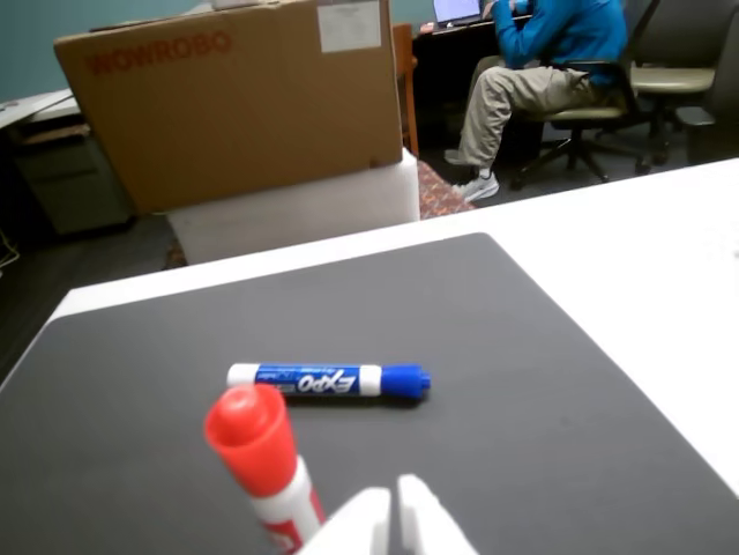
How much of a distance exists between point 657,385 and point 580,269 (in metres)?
0.100

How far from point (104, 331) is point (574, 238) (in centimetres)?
37.2

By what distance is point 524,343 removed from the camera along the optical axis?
24.0 centimetres

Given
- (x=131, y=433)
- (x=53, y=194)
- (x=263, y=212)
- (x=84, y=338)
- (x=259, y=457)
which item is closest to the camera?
(x=259, y=457)

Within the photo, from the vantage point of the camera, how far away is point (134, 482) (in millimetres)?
204

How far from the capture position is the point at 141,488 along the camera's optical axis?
0.202 metres

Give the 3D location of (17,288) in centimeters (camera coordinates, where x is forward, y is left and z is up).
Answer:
(165.7, 145.5, -2.1)

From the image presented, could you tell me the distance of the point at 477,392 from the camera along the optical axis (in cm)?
21.7

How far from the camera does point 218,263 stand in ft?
1.199

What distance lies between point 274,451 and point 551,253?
0.271 metres

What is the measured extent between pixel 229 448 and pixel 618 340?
0.224 metres

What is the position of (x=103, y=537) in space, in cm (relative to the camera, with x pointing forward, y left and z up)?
(18.4, 12.2, -11.8)

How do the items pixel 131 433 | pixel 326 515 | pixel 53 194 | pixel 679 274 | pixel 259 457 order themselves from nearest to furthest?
pixel 259 457 → pixel 326 515 → pixel 131 433 → pixel 679 274 → pixel 53 194

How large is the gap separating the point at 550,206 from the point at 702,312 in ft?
0.502

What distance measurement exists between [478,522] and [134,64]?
0.501m

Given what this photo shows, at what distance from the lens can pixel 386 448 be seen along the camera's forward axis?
0.200 m

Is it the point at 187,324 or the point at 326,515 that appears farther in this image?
the point at 187,324

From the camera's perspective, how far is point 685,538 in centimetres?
15.0

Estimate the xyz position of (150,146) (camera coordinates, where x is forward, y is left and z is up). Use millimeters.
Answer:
(461, 248, 157)

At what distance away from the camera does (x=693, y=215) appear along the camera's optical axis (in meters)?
0.313

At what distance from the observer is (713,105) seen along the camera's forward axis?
0.750 meters

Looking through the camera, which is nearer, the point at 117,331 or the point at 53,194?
the point at 117,331

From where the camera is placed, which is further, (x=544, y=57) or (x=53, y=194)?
(x=53, y=194)
